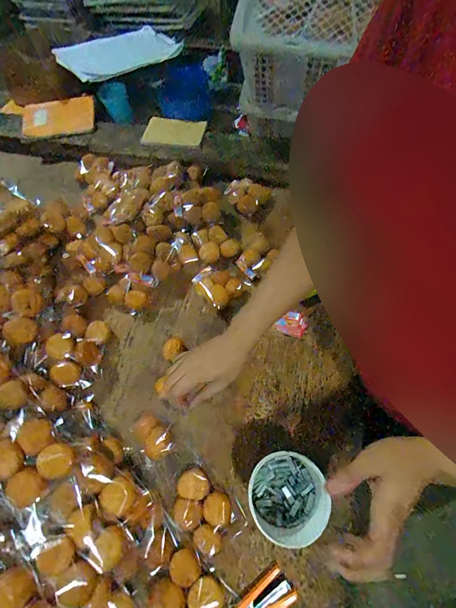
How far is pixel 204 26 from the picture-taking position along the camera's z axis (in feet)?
2.790

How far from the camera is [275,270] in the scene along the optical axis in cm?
69.6

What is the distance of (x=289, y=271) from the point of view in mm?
698

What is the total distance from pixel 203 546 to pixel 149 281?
0.499m

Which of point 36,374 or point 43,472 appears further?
point 36,374

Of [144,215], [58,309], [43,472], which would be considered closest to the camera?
[43,472]

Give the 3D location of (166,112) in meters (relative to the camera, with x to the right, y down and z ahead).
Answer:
(-0.190, -0.587, 0.945)

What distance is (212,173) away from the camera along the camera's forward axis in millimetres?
828

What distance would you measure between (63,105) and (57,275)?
63.2 centimetres

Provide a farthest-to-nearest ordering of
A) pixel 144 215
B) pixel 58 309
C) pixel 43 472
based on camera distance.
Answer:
pixel 144 215 → pixel 58 309 → pixel 43 472

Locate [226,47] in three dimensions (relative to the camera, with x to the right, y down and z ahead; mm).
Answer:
(-5, -805, 967)

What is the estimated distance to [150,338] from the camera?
665 millimetres

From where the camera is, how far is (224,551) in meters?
0.484

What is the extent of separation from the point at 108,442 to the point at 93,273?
357mm

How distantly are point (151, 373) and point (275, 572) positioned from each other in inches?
15.37

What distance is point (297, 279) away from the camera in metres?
0.695

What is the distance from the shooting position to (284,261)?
0.697 meters

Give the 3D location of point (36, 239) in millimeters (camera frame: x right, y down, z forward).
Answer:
(-432, -146, 698)

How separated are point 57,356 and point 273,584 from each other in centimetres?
53.0

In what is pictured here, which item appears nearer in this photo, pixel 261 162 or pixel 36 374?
pixel 36 374

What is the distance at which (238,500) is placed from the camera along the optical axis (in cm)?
51.2

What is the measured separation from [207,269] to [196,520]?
1.578 feet

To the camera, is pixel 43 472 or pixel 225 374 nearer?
pixel 43 472
